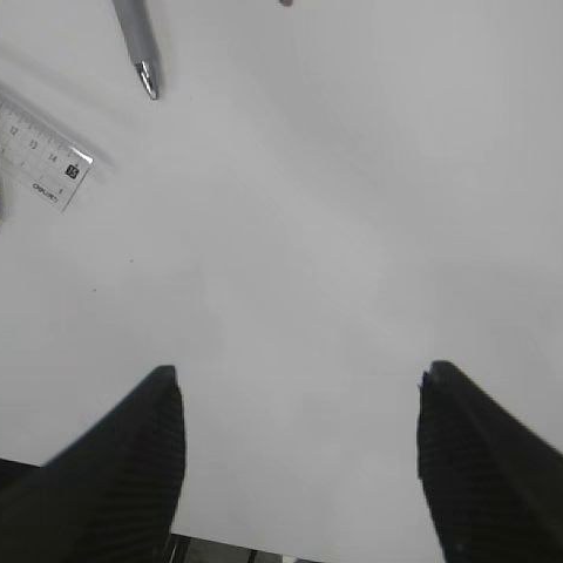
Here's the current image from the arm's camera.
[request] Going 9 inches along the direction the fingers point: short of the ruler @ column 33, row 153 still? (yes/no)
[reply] no
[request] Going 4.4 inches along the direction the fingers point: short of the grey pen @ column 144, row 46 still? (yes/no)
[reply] yes
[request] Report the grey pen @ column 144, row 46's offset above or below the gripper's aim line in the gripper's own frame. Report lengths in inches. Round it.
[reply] up: 2 inches
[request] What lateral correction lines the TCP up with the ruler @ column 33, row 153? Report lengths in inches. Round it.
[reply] left: 4 inches
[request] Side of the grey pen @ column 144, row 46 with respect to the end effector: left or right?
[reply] left
